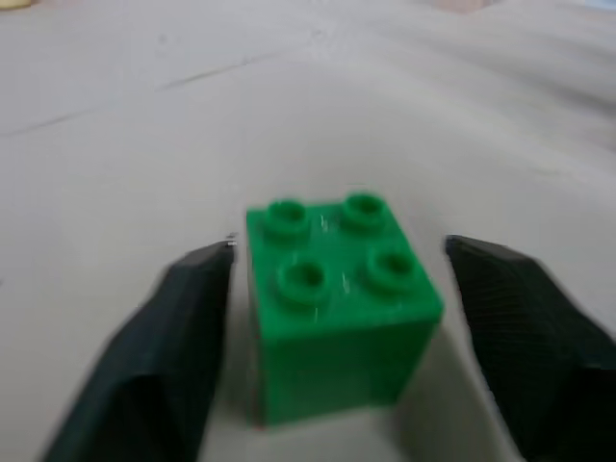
Estimate the green cube at (337, 297)'s real width, not how big it looks in the image.
(A) 0.178m
(B) 0.059m
(C) 0.103m
(D) 0.034m
(D)
